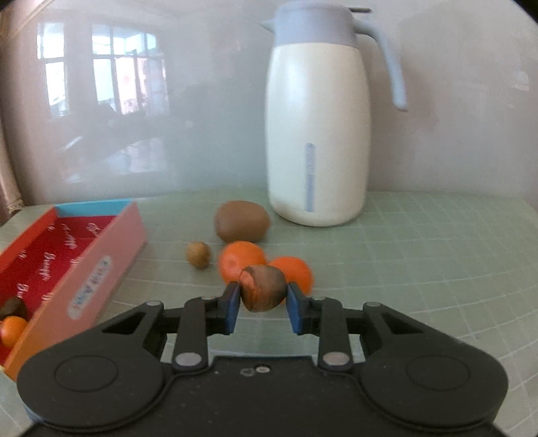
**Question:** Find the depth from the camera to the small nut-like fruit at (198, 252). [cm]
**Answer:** 23.2 centimeters from the camera.

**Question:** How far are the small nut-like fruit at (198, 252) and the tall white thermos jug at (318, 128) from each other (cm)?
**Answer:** The distance is about 16.9 centimeters.

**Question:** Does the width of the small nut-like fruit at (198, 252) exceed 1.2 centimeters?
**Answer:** yes

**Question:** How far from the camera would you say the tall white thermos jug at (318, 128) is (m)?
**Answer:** 0.234 meters from the camera.

